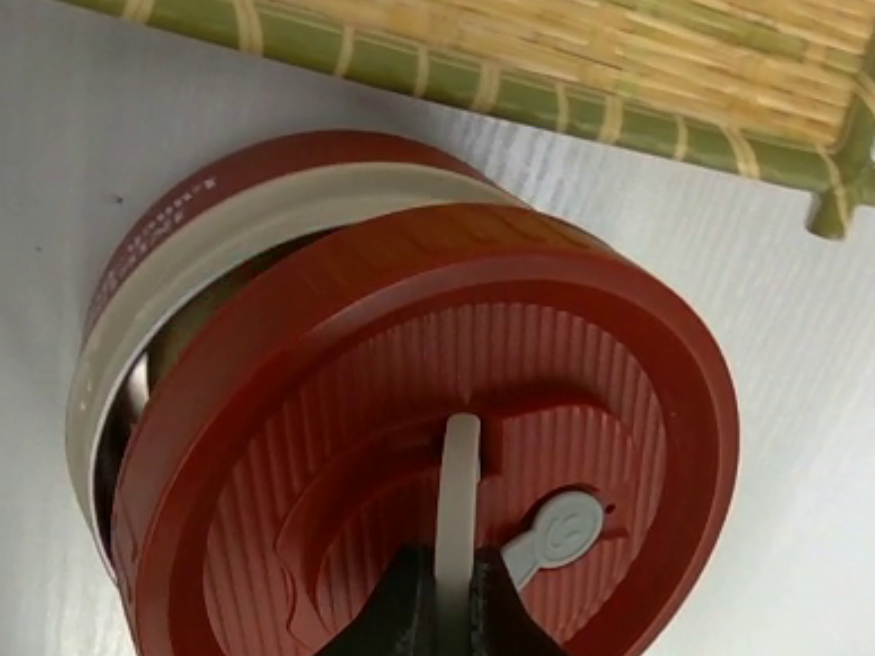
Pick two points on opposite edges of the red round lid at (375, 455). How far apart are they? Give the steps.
Actual span ~ 10.7 cm
Opposite edges: (120, 478), (735, 424)
Apparent span = sqrt((735 - 120)**2 + (478 - 424)**2) = 617 px
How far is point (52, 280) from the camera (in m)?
0.189
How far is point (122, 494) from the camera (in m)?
0.136
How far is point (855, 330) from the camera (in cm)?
26.5
